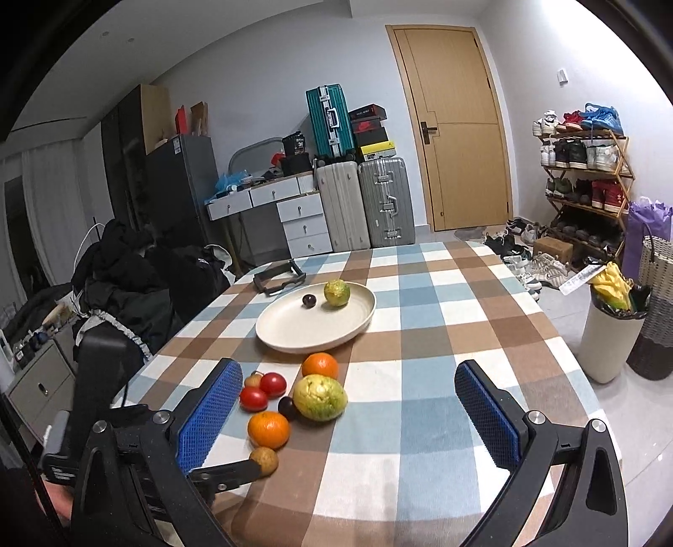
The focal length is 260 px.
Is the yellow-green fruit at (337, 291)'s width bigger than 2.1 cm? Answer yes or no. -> Yes
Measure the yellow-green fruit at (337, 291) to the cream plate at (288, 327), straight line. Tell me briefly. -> Around 10.1 cm.
